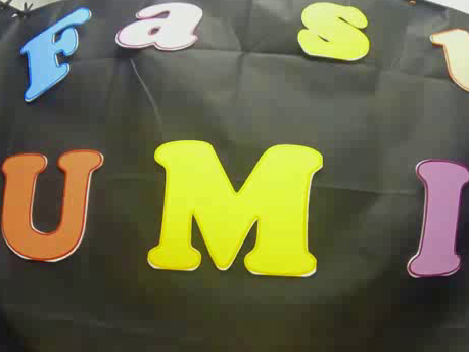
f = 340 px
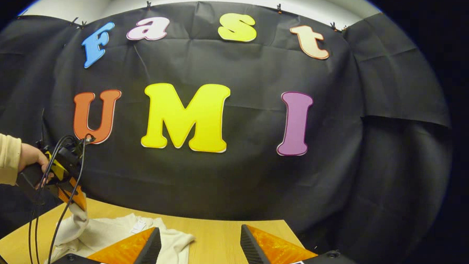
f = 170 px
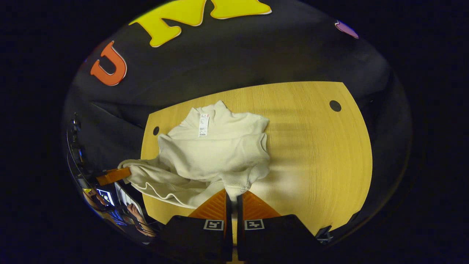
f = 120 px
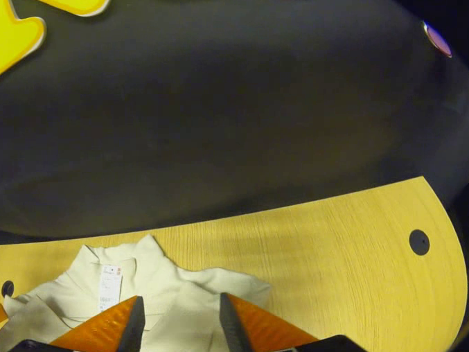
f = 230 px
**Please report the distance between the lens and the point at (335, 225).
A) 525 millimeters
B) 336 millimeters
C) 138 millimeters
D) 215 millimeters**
B

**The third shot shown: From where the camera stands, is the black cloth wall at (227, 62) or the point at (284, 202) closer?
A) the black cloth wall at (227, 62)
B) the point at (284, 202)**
B

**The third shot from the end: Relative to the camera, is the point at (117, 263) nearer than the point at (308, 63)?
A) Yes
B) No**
A

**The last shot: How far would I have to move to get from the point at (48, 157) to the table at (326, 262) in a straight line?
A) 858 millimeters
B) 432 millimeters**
B

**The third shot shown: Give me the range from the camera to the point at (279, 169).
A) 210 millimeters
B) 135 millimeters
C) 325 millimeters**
C

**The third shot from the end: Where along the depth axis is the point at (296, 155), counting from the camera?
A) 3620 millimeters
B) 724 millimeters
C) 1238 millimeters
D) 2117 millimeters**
B

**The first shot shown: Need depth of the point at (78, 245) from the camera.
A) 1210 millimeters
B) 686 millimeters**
B

